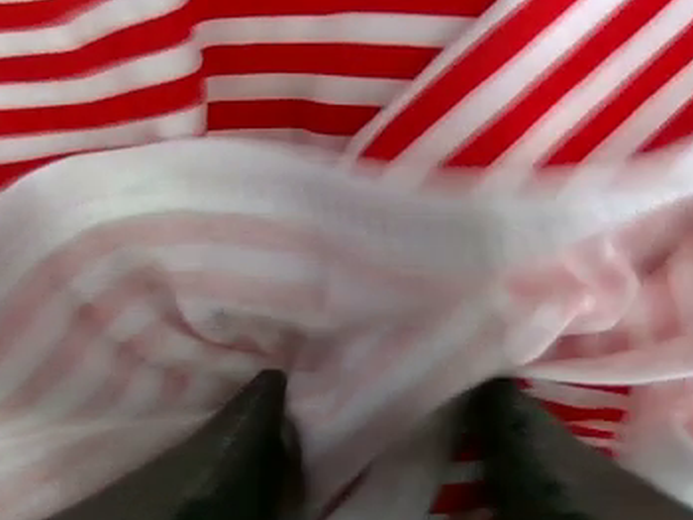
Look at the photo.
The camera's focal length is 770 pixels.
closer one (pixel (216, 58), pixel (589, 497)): pixel (589, 497)
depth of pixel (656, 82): 14.7 cm
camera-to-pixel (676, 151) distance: 14.7 cm
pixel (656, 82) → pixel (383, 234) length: 6.1 cm
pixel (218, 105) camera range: 15.4 cm
